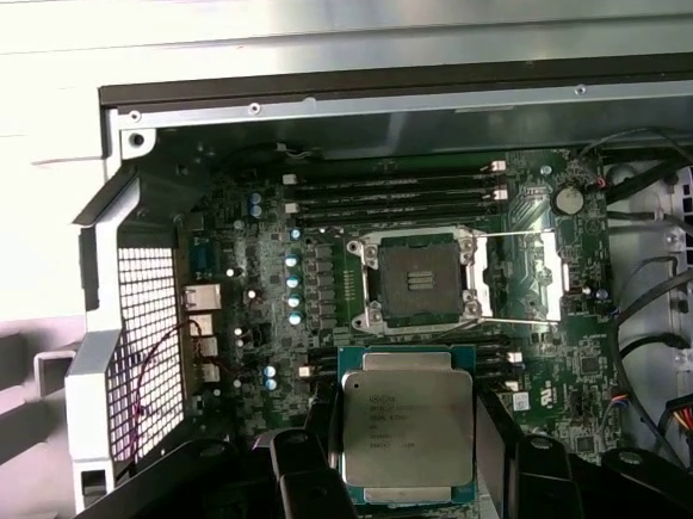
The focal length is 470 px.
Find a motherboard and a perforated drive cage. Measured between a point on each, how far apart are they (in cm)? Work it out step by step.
Motherboard: at (475, 249), depth ≈ 33.9 cm
Perforated drive cage: at (138, 424), depth ≈ 23.3 cm
Offset in the image plane ≈ 20.7 cm
Depth offset = 33.9 − 23.3 = 10.6 cm
Total distance = √(offset in the image plane² + depth offset²) = √(20.7² + 10.6²) = 23.3 cm
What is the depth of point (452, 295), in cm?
34.2
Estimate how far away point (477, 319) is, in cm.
34.0
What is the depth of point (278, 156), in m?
0.321
